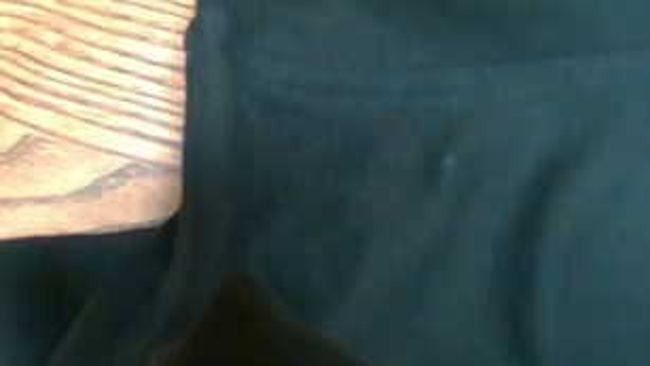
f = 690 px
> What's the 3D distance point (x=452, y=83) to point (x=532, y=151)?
0.028 m
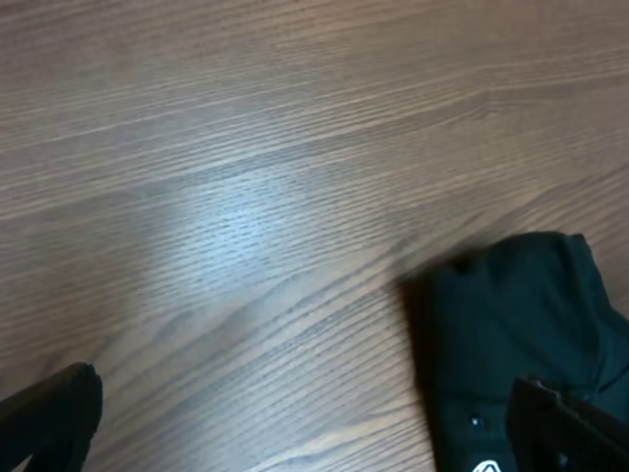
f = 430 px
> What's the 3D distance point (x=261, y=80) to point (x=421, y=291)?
0.209 m
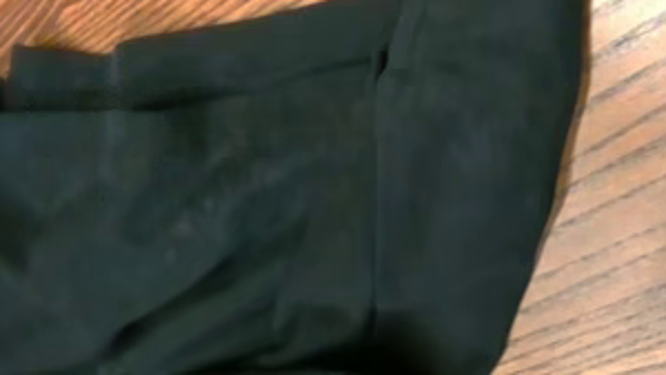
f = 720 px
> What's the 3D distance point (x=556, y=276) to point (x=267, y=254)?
0.110 m
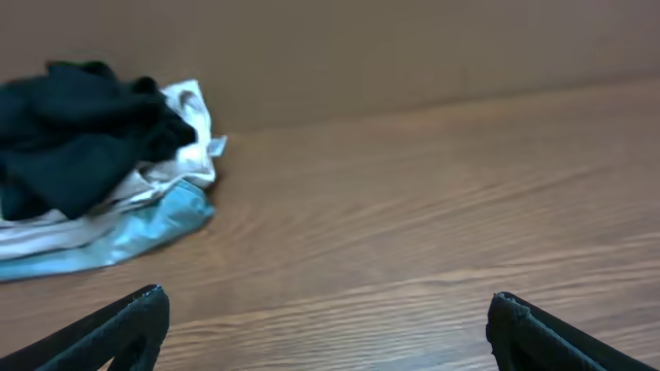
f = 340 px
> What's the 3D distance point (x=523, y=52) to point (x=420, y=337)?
0.571 m
